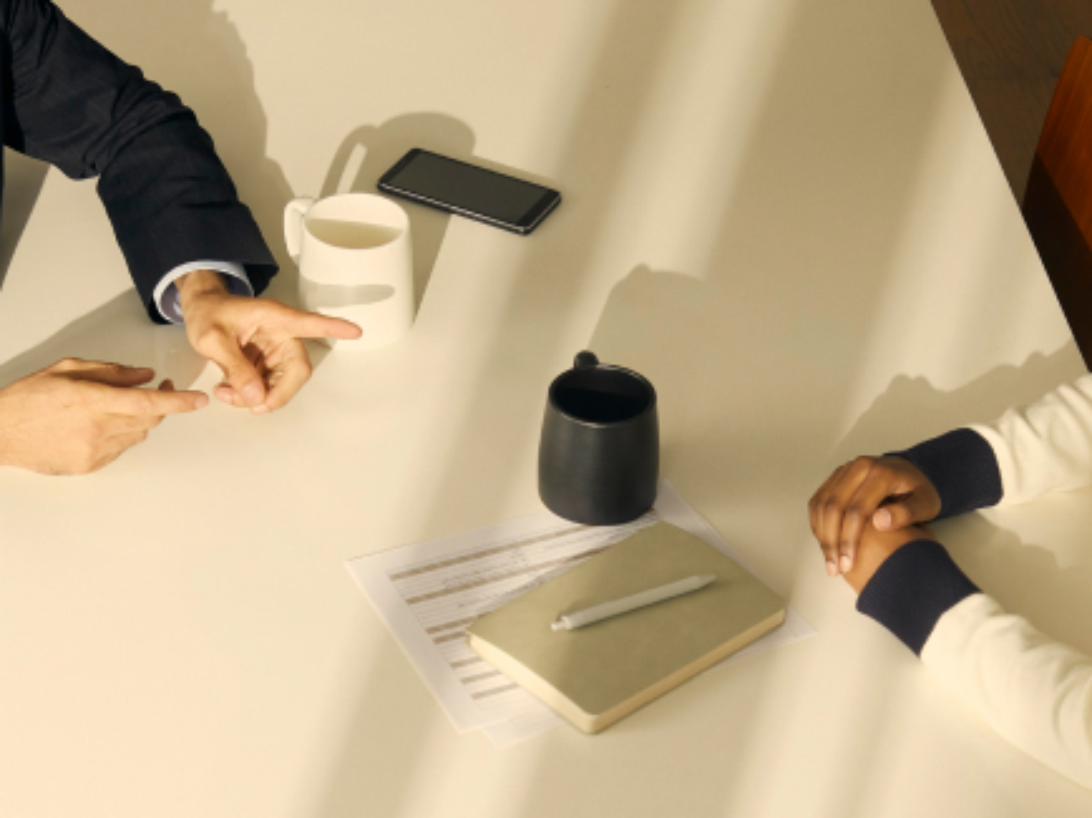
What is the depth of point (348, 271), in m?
1.766
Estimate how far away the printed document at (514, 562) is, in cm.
156.1
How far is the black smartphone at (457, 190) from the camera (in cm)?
192.6
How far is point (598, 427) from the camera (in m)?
1.582
